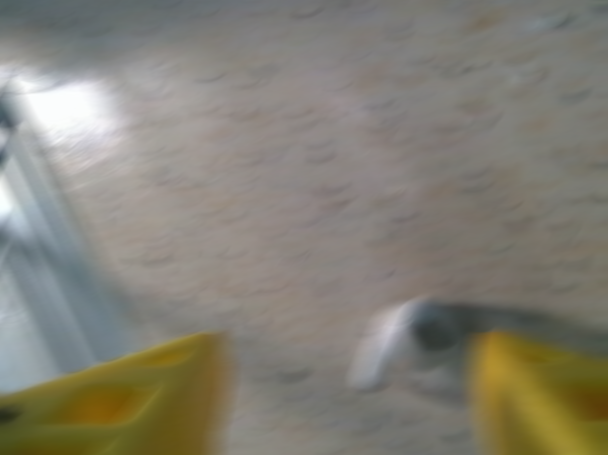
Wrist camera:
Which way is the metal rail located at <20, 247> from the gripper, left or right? left
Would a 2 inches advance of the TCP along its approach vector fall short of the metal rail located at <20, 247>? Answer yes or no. Yes.
